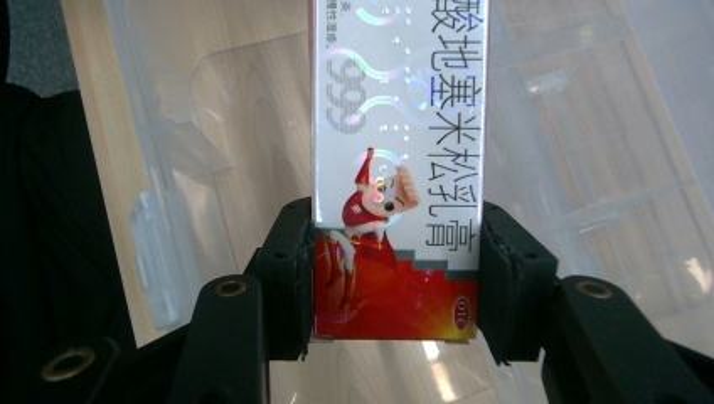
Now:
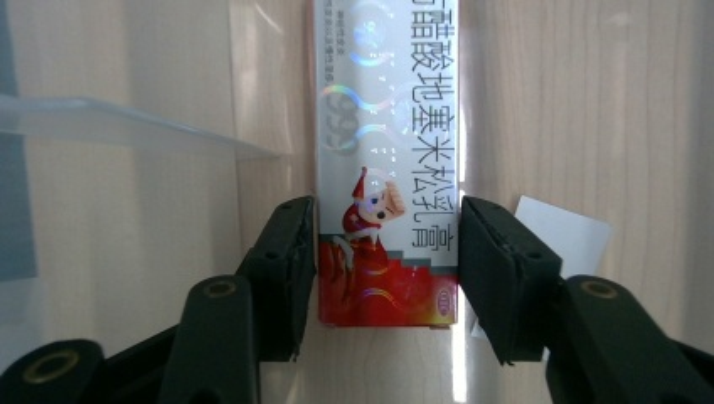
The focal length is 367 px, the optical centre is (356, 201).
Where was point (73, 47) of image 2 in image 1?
[122, 142]
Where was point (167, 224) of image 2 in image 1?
[181, 213]
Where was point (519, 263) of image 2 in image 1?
on the gripper
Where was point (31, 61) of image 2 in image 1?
[103, 152]
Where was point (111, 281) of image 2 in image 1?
[157, 249]
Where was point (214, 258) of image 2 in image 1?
[208, 223]
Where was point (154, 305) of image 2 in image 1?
[181, 255]
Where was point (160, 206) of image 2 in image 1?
[177, 204]
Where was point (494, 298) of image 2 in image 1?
on the gripper
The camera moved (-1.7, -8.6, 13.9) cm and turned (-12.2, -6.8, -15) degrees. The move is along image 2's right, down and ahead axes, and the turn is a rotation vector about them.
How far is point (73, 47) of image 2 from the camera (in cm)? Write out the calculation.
In image 1: (122, 142)
Lens distortion: small
Corrected for the turn = (122, 142) rotated by (12.2, 6.8, 15) degrees = (197, 10)
Shift in x = 197 - 73 = 124 px
Pixels from centre = 197 - 356 = -159 px
Depth = (focal length · move right - pixels from centre · move ahead) / shift = (367 · (-1.7) - (-159) · 13.9) / 124 = (-623.9 - (-2210.1)) / 124 = 1586.2 / 124 = 12.8 cm
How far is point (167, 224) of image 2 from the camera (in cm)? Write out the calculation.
In image 1: (181, 213)
Lens distortion: small
Corrected for the turn = (181, 213) rotated by (12.2, 6.8, 15) degrees = (240, 97)
Shift in y = 97 - 224 = -127 px
Pixels from centre = 97 - 201 = -104 px
Depth = (focal length · move down - pixels from centre · move ahead) / shift = (367 · (-8.6) - (-104) · 13.9) / (-127) = (-3156.2 - (-1445.6)) / (-127) = -1710.6 / (-127) = 13.5 cm
